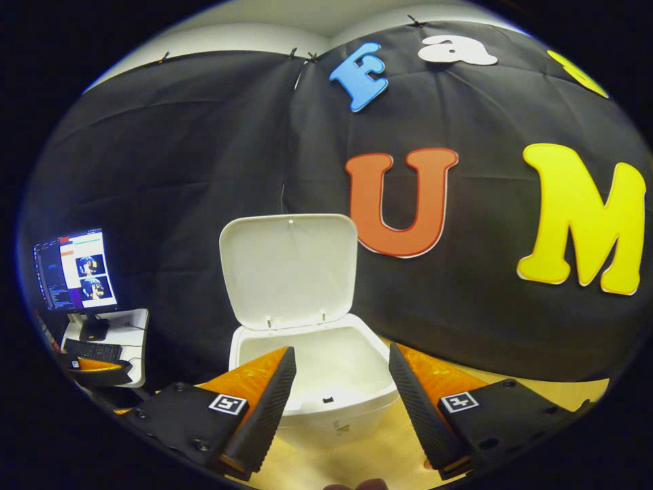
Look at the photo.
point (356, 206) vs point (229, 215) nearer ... Point (356, 206)
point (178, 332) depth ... 31.2 inches
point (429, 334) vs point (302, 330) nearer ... Point (302, 330)
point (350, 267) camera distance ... 13.6 inches
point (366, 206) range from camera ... 22.0 inches
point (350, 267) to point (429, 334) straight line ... 14.2 inches
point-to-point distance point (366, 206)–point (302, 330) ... 15.0 inches
